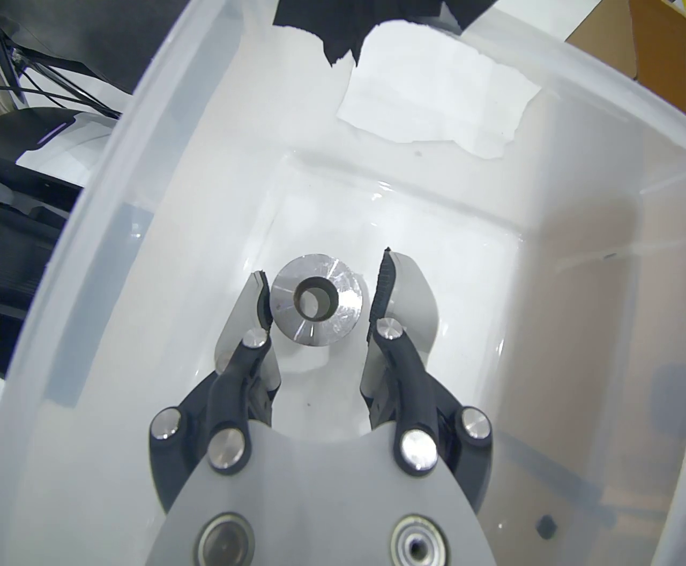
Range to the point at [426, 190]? 0.16 meters.
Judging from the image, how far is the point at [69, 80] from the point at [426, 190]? 0.67 meters.
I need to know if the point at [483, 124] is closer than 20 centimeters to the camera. Yep.
